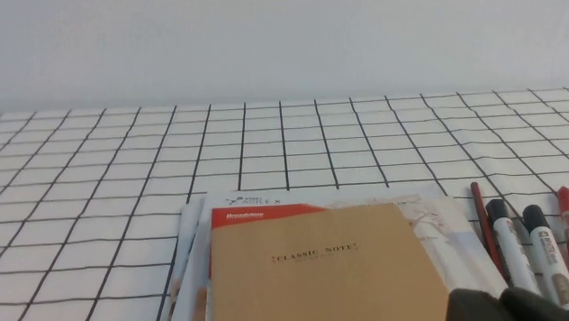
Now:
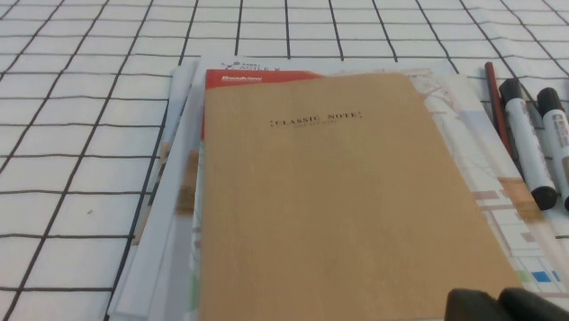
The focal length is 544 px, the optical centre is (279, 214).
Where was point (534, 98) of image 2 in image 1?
[520, 214]
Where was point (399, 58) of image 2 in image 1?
[390, 183]
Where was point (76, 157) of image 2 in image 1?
[92, 300]
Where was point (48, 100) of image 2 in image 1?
[65, 245]
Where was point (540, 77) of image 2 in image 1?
[524, 193]
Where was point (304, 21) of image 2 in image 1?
[300, 152]
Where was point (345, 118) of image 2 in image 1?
[341, 250]
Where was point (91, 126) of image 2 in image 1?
[106, 268]
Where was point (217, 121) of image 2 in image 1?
[223, 259]
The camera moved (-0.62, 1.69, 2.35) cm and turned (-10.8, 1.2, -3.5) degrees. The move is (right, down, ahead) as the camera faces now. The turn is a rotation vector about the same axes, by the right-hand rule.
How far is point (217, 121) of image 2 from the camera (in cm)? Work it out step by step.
In image 1: (223, 259)
Lens distortion: small
Without the rotation = (223, 259) rotated by (10.8, -1.2, 3.5) degrees = (212, 152)
Disparity in y = 152 - 121 = 31 px
Pixels from centre = 152 - 214 = -62 px
Depth = (focal length × move down - pixels from centre × move ahead) / disparity = (544 × 1.69 - (-62) × 2.35) / 31 = (919.36 - (-145.7)) / 31 = 1065.06 / 31 = 34.4 cm
